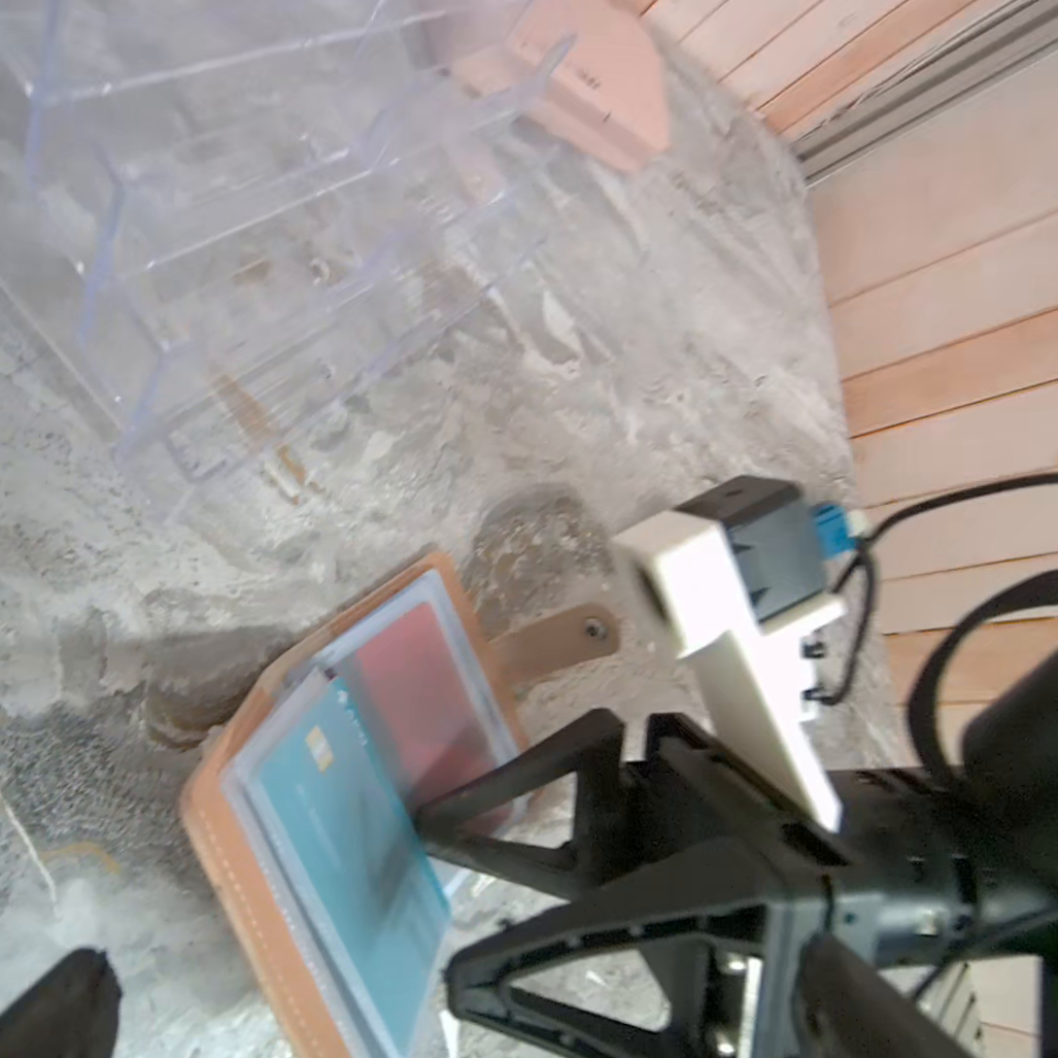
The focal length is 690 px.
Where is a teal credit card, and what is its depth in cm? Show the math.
Pixel: (329, 809)
Opposite edges: (291, 726), (425, 1005)
Size in the image = √((425 - 291)² + (1005 - 726)²) = 310 px
Real size ≈ 8.8 cm
Distance = focal length × real size / size in the image = 690 × 8.8 / 310 = 19.6 cm
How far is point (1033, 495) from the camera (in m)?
0.589
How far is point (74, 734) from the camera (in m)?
0.177
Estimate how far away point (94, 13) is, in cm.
20.4
